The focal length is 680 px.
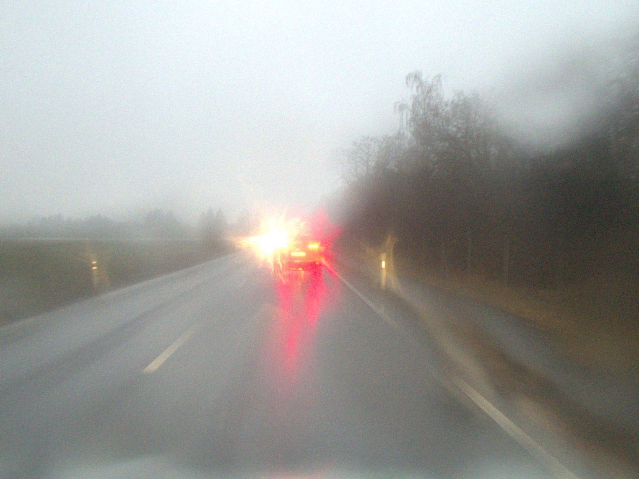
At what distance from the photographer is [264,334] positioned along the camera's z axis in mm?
10674

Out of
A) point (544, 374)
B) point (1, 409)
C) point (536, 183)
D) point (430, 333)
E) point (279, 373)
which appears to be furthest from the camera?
point (536, 183)

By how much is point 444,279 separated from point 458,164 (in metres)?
4.89

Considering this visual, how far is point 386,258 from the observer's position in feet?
67.4

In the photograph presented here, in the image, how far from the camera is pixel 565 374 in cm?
864

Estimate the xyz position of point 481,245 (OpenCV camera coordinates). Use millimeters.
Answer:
(7206, 242, 30205)

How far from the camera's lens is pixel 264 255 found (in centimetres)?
2372

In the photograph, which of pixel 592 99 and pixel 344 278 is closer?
pixel 592 99

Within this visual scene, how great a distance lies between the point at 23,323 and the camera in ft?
41.4

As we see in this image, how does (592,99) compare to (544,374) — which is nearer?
(544,374)

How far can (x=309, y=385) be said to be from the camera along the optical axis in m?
6.73

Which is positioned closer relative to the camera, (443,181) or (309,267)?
(309,267)

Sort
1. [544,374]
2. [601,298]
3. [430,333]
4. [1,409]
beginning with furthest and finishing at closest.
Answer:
[601,298]
[430,333]
[544,374]
[1,409]

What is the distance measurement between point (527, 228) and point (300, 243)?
7638mm

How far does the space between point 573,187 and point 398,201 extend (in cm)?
3399

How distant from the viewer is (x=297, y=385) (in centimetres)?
686

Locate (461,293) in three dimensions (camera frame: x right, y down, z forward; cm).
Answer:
(449, 162, 2139)

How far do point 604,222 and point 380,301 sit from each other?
21.1ft

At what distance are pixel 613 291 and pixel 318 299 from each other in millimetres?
9590

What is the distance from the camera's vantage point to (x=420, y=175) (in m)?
31.4

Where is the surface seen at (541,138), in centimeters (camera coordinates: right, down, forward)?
(705, -307, 2158)

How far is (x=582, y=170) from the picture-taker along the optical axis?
740 inches

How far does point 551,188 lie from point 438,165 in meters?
11.7
